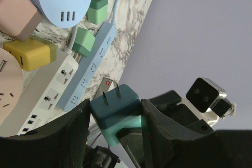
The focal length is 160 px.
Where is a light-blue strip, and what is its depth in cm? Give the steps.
Location: (90, 65)
Endpoints: (63, 110), (114, 19)
Size in the image = √((114 - 63)² + (110 - 19)²) = 104 px
True size ≈ 24.8 cm
Distance from the camera = focal length · true size / size in the image = 160 · 24.8 / 104 = 38.2 cm
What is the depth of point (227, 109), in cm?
22.1
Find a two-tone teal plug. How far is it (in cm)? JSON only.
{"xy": [113, 109], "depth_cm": 12.8}
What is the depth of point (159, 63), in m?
0.742
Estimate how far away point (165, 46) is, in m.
0.737
